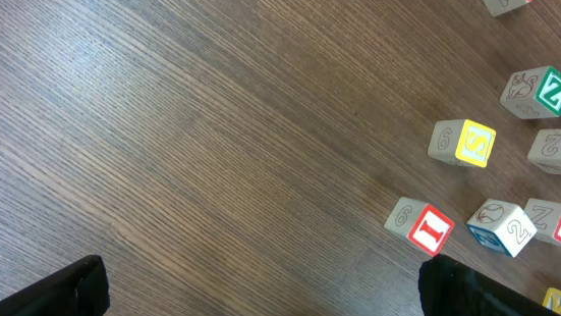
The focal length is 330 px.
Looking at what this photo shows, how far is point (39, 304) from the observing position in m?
0.07

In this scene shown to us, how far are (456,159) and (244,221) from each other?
0.534 ft

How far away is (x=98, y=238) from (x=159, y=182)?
0.174ft

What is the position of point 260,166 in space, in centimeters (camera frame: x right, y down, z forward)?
(-1.5, 0.6, 23.8)

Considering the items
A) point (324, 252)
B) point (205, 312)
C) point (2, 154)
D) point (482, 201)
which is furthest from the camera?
point (482, 201)

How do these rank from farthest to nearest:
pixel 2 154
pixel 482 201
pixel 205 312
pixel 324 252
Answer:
pixel 482 201 → pixel 324 252 → pixel 205 312 → pixel 2 154

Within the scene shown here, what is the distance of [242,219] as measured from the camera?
237 millimetres

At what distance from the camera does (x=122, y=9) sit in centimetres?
21.1

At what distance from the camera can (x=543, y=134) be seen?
295 mm

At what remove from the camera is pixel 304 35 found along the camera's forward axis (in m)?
0.24

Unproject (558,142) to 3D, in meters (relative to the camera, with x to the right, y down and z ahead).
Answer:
(0.230, -0.013, 0.278)

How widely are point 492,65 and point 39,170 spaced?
1.162ft

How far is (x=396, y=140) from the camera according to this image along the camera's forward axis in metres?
0.27

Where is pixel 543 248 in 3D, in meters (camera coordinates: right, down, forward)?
(0.241, 0.083, 0.308)

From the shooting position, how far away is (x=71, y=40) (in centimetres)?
20.5

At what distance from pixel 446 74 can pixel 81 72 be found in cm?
27.2

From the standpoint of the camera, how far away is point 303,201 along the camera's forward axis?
0.813 feet

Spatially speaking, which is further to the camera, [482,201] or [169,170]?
[482,201]

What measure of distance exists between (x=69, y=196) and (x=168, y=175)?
63 millimetres

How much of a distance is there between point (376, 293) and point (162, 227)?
0.17m

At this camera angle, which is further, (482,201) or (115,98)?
(482,201)

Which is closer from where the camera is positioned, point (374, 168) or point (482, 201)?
point (374, 168)

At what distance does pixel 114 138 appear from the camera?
0.21 meters
